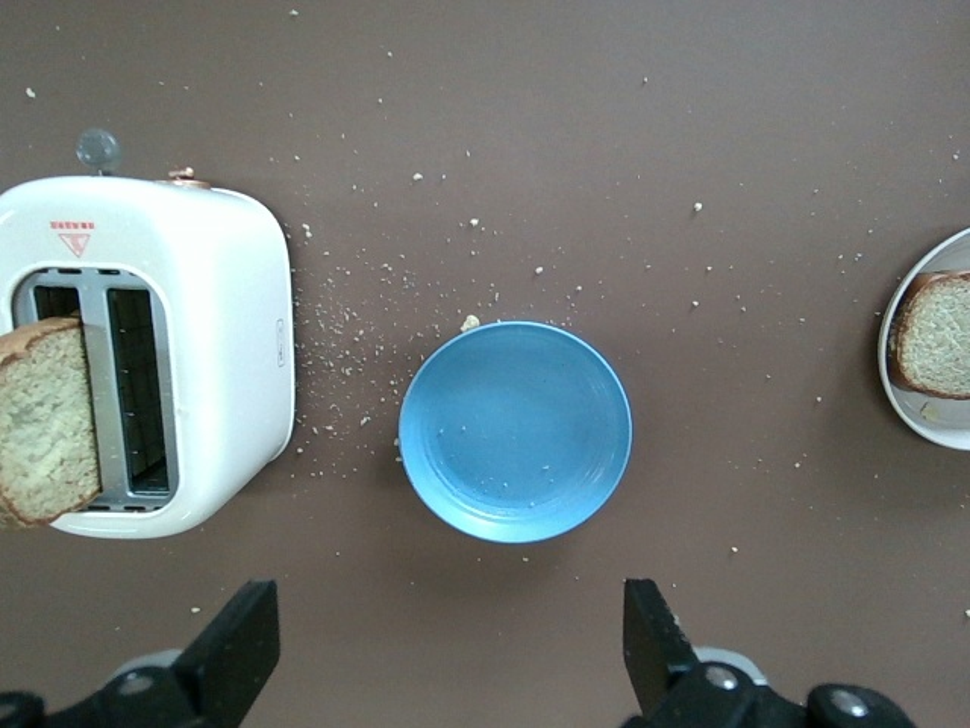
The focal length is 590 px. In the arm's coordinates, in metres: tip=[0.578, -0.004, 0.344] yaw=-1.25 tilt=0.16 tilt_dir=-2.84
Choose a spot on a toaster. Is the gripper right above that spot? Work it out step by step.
Toaster: at (173, 269)
Going straight down, the gripper lands at: (478, 348)
Error right in the picture: about -0.168 m
Error up in the picture: about 0.079 m
Picture right, in the arm's axes = (cos(yaw), sin(yaw)) = (cos(-1.25), sin(-1.25)) = (0.315, -0.949)
Picture up, in the arm's axes = (-sin(yaw), cos(yaw)) = (0.949, 0.315)
Move = error right * picture right + error up * picture up = -0.168 * (0.315, -0.949) + 0.079 * (0.949, 0.315) = (0.022, 0.184) m
Target = tip + move = (0.578, -0.004) + (0.022, 0.184) = (0.600, 0.180) m
Distance to move = sqrt(0.022^2 + 0.184^2) = 0.185 m
Lined up (within 0.02 m)? 0.185 >= 0.02, so no
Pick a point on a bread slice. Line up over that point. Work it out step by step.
Bread slice: at (49, 448)
Going straight down, the gripper lands at: (478, 348)
Error right in the picture: about -0.236 m
Error up in the picture: about -0.015 m
Picture right, in the arm's axes = (cos(yaw), sin(yaw)) = (cos(-1.25), sin(-1.25)) = (0.315, -0.949)
Picture up, in the arm's axes = (-sin(yaw), cos(yaw)) = (0.949, 0.315)
Move = error right * picture right + error up * picture up = -0.236 * (0.315, -0.949) + (-0.015) * (0.949, 0.315) = (-0.089, 0.219) m
Target = tip + move = (0.578, -0.004) + (-0.089, 0.219) = (0.489, 0.215) m
Distance to move = sqrt((-0.089)^2 + 0.219^2) = 0.236 m
Lined up before moving (within 0.02 m)? 0.236 >= 0.02, so no
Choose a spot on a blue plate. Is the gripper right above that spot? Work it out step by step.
Blue plate: at (517, 428)
Going straight down, the gripper lands at: (478, 348)
Error right in the picture: about 0.033 m
Error up in the picture: about -0.075 m
Picture right, in the arm's axes = (cos(yaw), sin(yaw)) = (cos(-1.25), sin(-1.25)) = (0.315, -0.949)
Picture up, in the arm's axes = (-sin(yaw), cos(yaw)) = (0.949, 0.315)
Move = error right * picture right + error up * picture up = 0.033 * (0.315, -0.949) + (-0.075) * (0.949, 0.315) = (-0.061, -0.055) m
Target = tip + move = (0.578, -0.004) + (-0.061, -0.055) = (0.517, -0.059) m
Distance to move = sqrt((-0.061)^2 + (-0.055)^2) = 0.082 m
Lined up (within 0.02 m)? 0.082 >= 0.02, so no
